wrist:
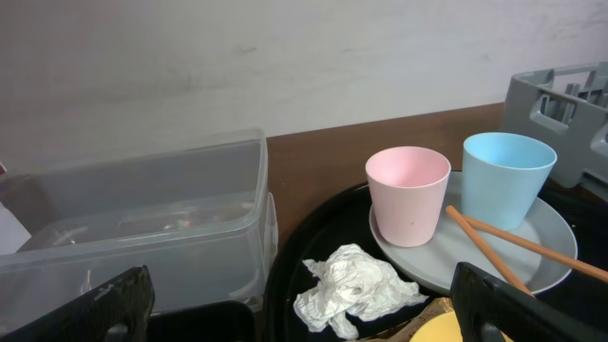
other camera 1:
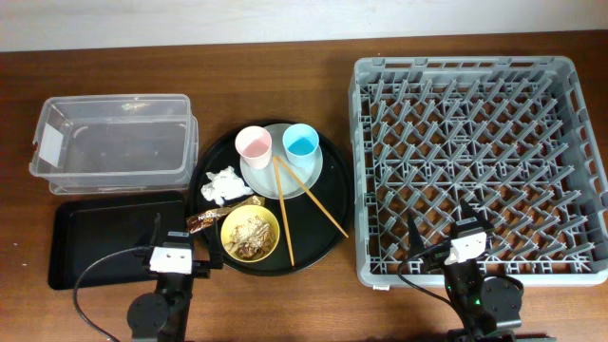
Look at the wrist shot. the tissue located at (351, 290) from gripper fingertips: 6.3 in
